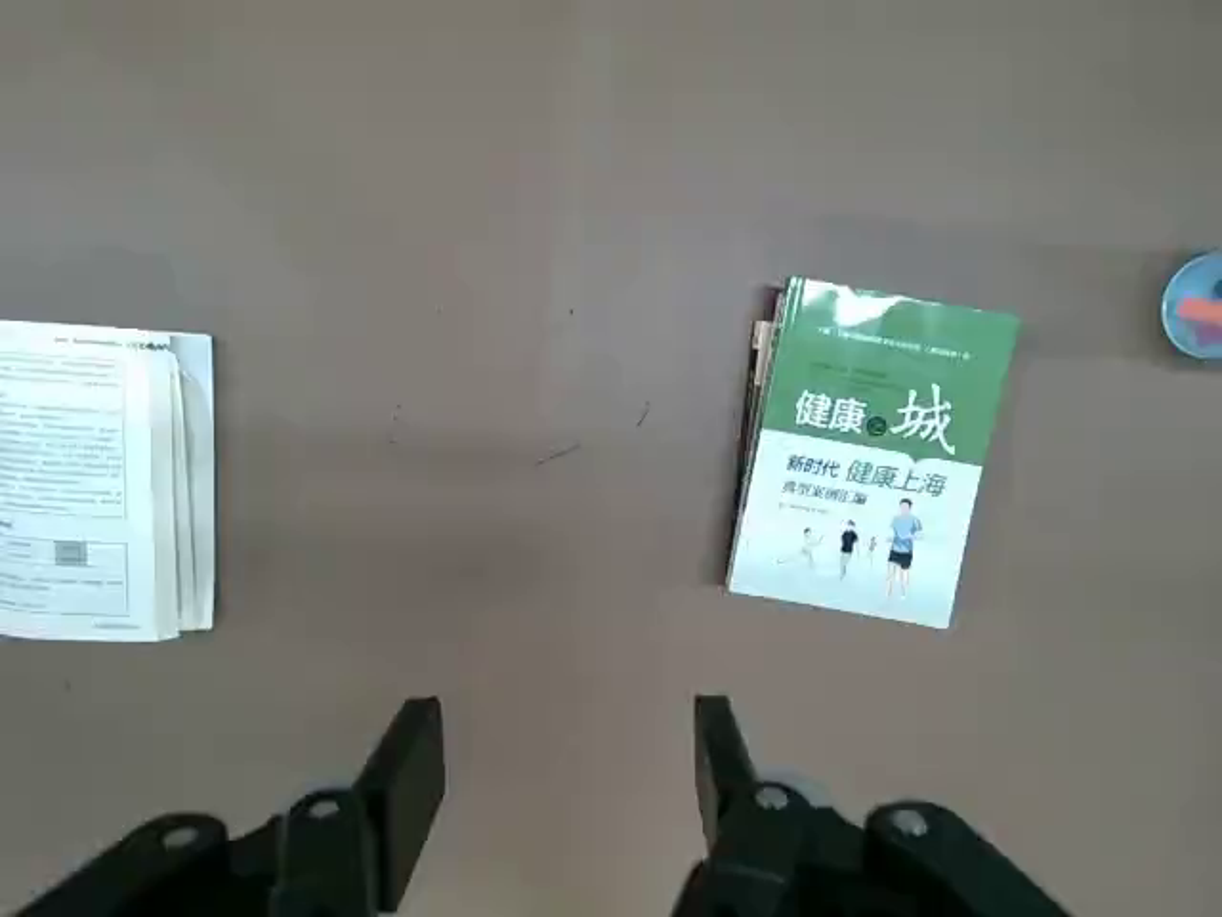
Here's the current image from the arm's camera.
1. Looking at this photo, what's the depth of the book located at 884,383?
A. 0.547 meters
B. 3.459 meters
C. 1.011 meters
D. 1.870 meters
A. 0.547 meters
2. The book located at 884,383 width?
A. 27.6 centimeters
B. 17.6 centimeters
B. 17.6 centimeters
